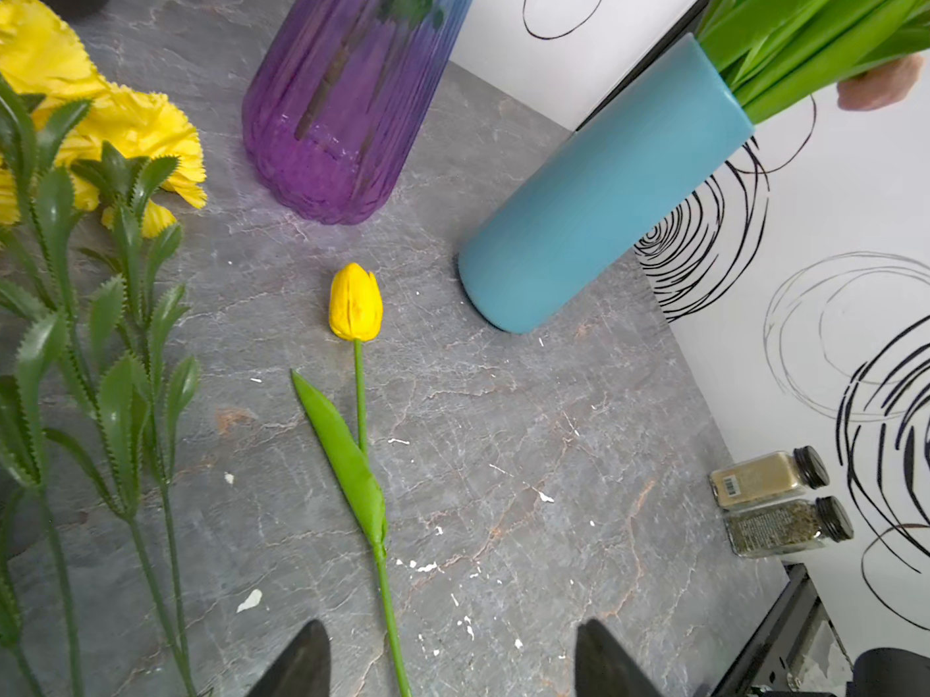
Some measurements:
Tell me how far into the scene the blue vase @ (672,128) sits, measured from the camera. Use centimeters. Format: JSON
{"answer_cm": 26.6}

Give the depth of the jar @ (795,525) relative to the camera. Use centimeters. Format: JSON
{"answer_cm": 46.5}

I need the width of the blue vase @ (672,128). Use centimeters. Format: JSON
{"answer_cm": 8.2}

